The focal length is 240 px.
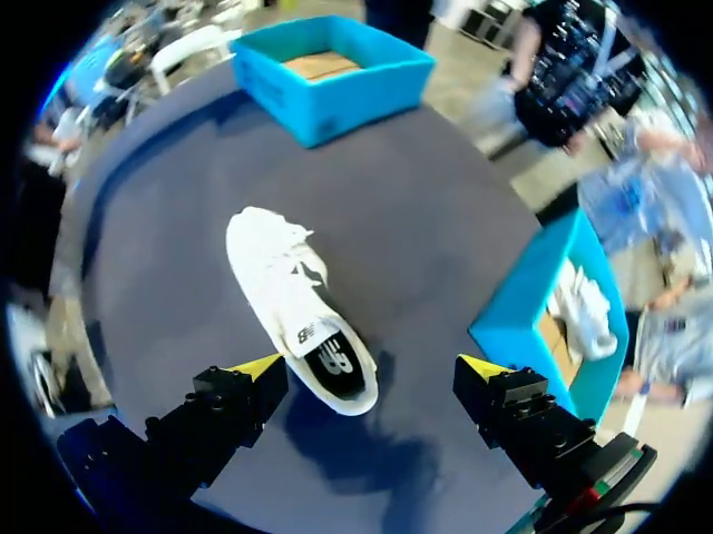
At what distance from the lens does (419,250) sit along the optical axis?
36.4 centimetres

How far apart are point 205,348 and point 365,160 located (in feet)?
1.328

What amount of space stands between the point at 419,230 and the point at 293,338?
257 mm

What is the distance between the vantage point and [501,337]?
279 mm

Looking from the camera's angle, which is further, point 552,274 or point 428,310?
point 428,310

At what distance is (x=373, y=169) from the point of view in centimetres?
38.1

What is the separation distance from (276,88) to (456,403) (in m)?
0.608

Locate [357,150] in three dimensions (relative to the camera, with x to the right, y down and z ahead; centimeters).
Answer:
(-2.7, -22.3, 38.4)

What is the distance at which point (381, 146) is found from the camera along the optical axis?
0.396 metres

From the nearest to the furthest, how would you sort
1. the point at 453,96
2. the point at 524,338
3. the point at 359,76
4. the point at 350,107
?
the point at 524,338 < the point at 359,76 < the point at 350,107 < the point at 453,96

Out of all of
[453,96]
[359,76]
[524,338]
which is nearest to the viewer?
[524,338]

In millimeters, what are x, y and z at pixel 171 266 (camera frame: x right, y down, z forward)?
(-327, -11, 277)

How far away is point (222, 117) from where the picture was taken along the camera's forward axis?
34.8 cm

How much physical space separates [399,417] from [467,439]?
149 mm

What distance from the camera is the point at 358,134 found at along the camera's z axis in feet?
1.289

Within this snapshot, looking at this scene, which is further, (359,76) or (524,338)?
(359,76)

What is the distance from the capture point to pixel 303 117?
0.299 metres

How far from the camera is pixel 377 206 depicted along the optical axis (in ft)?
1.202

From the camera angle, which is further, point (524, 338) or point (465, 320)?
point (465, 320)

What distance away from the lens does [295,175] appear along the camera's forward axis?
351mm

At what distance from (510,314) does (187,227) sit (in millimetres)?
515

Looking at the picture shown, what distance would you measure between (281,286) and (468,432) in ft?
1.250

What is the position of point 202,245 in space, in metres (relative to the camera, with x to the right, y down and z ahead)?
(-0.267, -0.044, 0.297)
